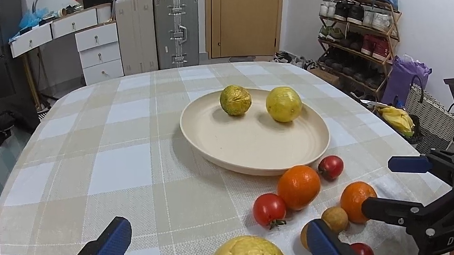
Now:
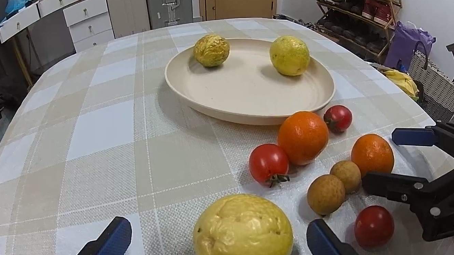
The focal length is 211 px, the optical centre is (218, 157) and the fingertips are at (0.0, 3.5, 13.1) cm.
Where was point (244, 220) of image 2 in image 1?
out of view
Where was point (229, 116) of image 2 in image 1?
[237, 168]
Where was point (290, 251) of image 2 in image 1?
out of view
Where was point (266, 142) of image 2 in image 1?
[267, 190]
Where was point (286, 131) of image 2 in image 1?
[284, 183]
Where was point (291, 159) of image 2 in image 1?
[288, 206]
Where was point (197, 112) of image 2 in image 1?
[208, 162]
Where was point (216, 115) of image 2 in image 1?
[225, 166]
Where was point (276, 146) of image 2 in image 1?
[275, 196]
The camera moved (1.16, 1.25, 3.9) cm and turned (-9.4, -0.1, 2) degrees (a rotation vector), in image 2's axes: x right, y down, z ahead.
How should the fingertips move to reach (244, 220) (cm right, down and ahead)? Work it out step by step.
Match in image 1: out of view, so can't triangulate
Depth ≈ 10.9 cm
Right of the camera ≈ 1.4 cm
Down from the camera ≈ 3.4 cm
From the fingertips = (right, down, depth) - fingertips = (1.4, 3.4, 10.9) - (0.0, 3.5, 13.1) = (1.4, -0.1, -2.2) cm
Is that point where the fingertips would close? yes
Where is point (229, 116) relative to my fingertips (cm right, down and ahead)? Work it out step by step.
Match in image 1: (237, 168)
Lens distortion: small
Without the rotation = (237, 168) rotated by (9.4, 0.1, -2) degrees = (237, 133)
Parallax in y = 133 - 116 = 17 px
Pixels from centre = 133 - 157 = -24 px
Depth = (focal length · move down - pixels from centre · move ahead) / parallax = (211 · 1.25 - (-24) · 3.9) / 17 = (263.75 - (-93.6)) / 17 = 357.35 / 17 = 21.0 cm
Right of the camera = (x - centre x) · depth / focal length = (229 - 218) · 21.0 / 211 = 1.1 cm
Down from the camera = (y - centre y) · depth / focal length = (116 - 157) · 21.0 / 211 = -4.1 cm
From the fingertips = (right, down, depth) - fingertips = (1.1, -4.1, 21.0) - (0.0, 3.5, 13.1) = (1.1, -7.6, 7.9) cm
Is that point where the fingertips would close? no
